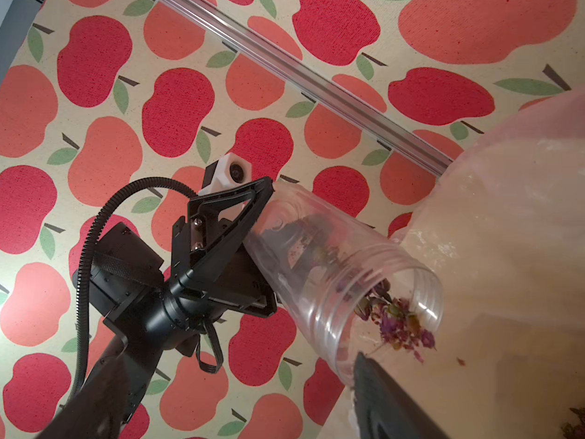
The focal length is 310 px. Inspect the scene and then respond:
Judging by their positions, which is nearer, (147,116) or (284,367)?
(147,116)

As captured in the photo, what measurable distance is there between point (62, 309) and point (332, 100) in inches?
29.00

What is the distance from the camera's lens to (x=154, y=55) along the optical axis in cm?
60.7

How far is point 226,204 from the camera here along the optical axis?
0.675 feet

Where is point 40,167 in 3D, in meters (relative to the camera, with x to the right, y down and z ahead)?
(-0.543, -0.104, 0.583)

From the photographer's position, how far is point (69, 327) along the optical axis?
2.111 ft

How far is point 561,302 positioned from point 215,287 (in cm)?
27.0

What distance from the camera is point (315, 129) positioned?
0.701m

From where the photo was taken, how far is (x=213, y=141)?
657mm

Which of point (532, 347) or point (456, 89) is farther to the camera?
point (456, 89)

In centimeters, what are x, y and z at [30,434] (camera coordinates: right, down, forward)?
(-61.5, 47.1, 66.2)

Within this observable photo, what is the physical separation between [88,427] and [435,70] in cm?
55.7

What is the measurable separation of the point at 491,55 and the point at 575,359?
320 mm

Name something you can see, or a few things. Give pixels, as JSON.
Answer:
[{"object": "clear jar", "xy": [344, 279]}]

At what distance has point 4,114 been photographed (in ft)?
1.814

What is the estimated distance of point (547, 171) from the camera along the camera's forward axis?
21.0 centimetres

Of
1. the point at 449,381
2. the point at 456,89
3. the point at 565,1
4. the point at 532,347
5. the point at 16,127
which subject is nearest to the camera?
the point at 449,381

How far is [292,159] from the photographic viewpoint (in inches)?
27.54
